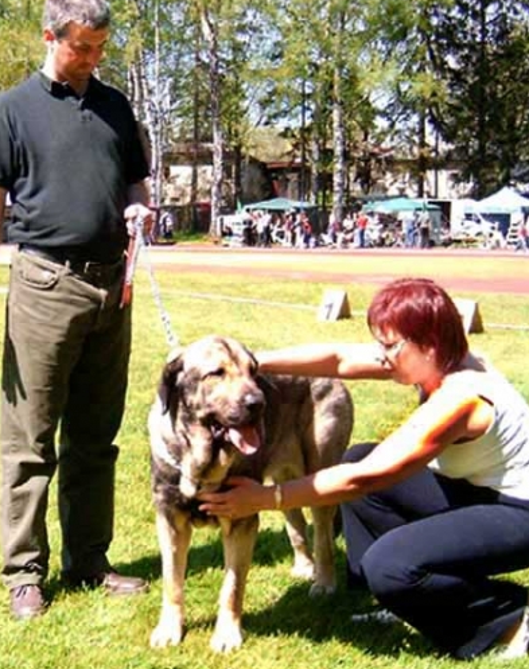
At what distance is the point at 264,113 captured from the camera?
50.6 metres

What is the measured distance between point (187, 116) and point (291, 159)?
7.97 meters

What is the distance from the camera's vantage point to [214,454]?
3306 millimetres

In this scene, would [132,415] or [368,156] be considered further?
[368,156]

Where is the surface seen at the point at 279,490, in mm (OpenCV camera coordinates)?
(50, 527, 3291)

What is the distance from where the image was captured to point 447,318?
3240mm

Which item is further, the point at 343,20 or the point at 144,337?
the point at 343,20

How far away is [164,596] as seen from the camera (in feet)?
11.8

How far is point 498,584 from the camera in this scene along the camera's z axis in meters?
3.43

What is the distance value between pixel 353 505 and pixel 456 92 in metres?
51.4

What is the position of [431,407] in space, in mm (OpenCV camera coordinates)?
(539, 235, 3144)

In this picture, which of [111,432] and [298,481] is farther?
[111,432]

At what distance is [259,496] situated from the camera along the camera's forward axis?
3.31 meters

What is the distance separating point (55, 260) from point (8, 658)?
4.69 feet

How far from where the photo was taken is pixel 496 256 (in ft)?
103

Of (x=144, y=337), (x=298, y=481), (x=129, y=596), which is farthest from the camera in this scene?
(x=144, y=337)

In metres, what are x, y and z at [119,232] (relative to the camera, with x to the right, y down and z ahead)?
(-0.57, -0.40, 3.79)

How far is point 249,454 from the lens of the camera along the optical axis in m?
3.34

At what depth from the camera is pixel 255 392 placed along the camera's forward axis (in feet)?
10.4

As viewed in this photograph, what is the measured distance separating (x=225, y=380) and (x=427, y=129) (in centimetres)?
5073

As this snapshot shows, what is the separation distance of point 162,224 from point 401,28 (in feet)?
43.5

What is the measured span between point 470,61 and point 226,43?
1606cm

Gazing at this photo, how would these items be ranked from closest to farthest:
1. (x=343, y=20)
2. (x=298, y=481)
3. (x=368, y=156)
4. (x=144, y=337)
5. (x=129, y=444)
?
1. (x=298, y=481)
2. (x=129, y=444)
3. (x=144, y=337)
4. (x=343, y=20)
5. (x=368, y=156)
